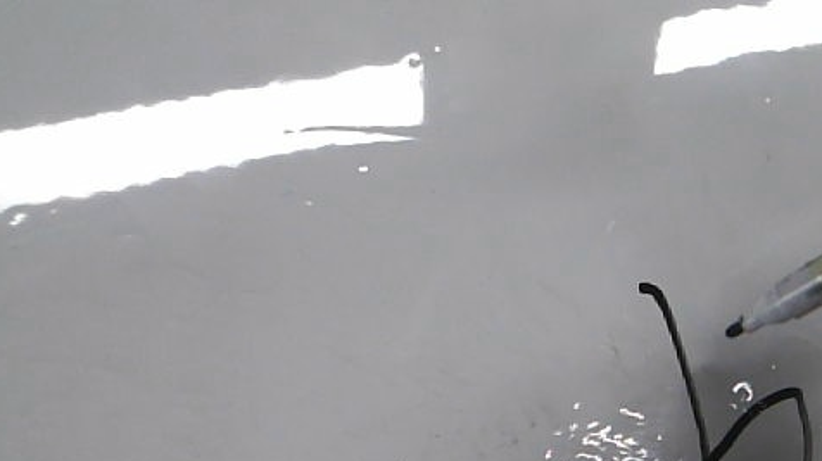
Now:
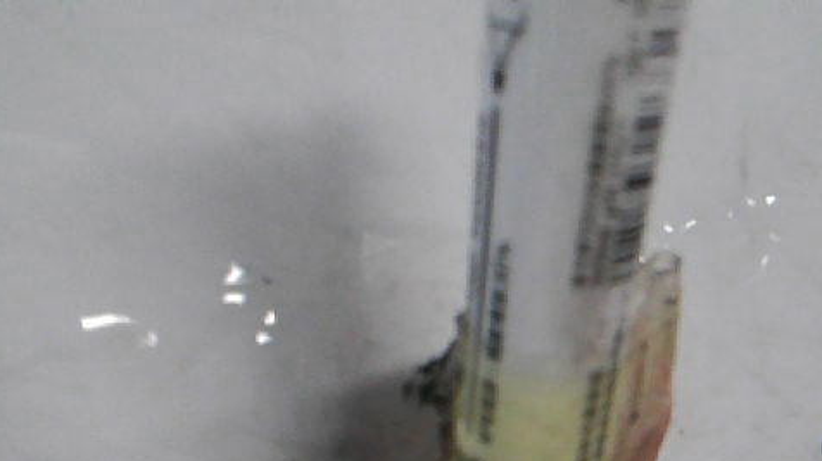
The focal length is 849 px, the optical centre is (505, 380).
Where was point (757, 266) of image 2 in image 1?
[636, 390]
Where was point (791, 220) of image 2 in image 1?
[645, 366]
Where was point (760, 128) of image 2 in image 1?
[616, 332]
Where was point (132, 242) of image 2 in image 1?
[390, 433]
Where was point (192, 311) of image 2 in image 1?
[414, 454]
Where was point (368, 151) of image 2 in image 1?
[461, 381]
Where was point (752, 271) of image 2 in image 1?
[635, 393]
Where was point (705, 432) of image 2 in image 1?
out of view
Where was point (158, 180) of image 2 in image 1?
[394, 409]
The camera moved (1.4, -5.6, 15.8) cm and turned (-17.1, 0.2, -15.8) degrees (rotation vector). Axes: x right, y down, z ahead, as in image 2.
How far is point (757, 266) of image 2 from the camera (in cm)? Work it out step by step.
In image 1: (636, 390)
Lens distortion: small
With the camera's turn undone = (636, 390) rotated by (17.1, -0.2, 15.8) degrees = (665, 170)
Disparity in y = 170 - 266 = -96 px
Pixels from centre = 170 - 380 = -210 px
Depth = (focal length * move down - pixels from centre * move ahead) / disparity = (849 * (-5.6) - (-210) * 15.8) / (-96) = (-4754.4 - (-3318)) / (-96) = -1436.4 / (-96) = 15.0 cm
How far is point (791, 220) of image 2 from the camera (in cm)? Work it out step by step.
In image 1: (645, 366)
Lens distortion: small
With the camera's turn undone = (645, 366) rotated by (17.1, -0.2, 15.8) degrees = (682, 148)
Disparity in x = 682 - 791 = -109 px
Pixels from centre = 682 - 505 = 177 px
Depth = (focal length * move right - pixels from centre * move ahead) / disparity = (849 * 1.4 - 177 * 15.8) / (-109) = (1188.6 - 2796.6) / (-109) = -1608 / (-109) = 14.8 cm
